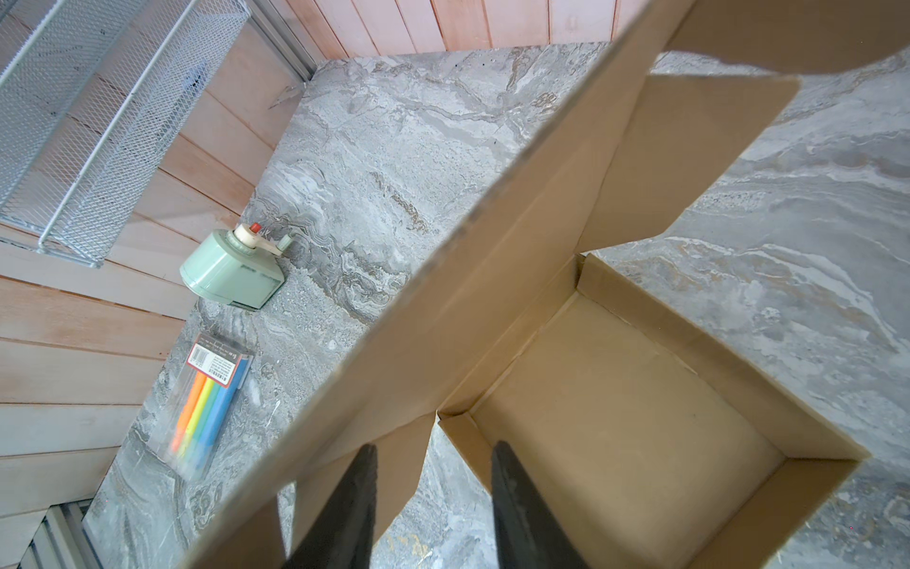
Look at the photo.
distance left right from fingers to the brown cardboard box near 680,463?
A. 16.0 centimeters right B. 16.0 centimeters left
A. 16.0 centimeters right

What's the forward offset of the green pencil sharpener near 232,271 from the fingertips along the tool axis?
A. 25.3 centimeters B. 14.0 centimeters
A. 25.3 centimeters

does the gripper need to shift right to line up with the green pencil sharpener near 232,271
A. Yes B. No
B. No

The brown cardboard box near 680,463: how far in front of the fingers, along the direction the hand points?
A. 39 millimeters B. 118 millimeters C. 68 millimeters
C. 68 millimeters

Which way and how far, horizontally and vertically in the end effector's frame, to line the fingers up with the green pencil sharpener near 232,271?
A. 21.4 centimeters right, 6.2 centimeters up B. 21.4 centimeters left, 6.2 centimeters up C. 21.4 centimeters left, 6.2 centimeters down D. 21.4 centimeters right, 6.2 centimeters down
C. 21.4 centimeters left, 6.2 centimeters down

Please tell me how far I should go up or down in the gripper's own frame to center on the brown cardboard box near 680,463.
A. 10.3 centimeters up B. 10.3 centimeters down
B. 10.3 centimeters down

